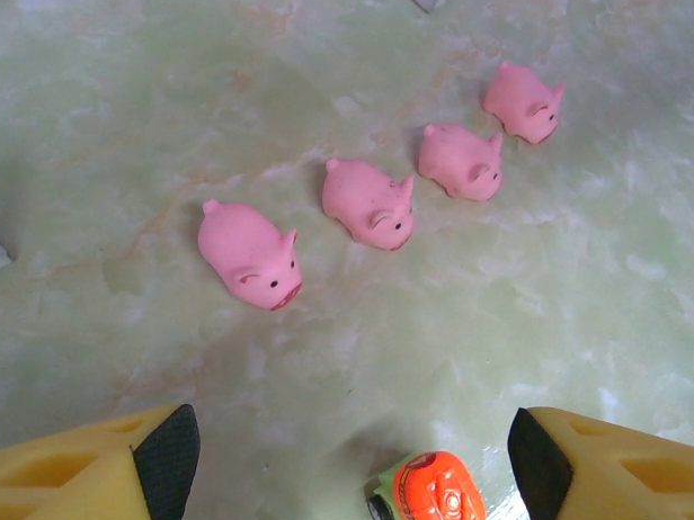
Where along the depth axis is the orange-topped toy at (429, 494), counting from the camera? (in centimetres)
14.2 centimetres
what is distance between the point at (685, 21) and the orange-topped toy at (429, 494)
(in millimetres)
429 millimetres
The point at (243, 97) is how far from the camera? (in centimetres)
22.9 centimetres
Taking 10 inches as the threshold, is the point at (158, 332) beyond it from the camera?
No
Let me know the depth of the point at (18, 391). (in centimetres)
15.7 centimetres
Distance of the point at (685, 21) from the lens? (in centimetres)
35.9 centimetres
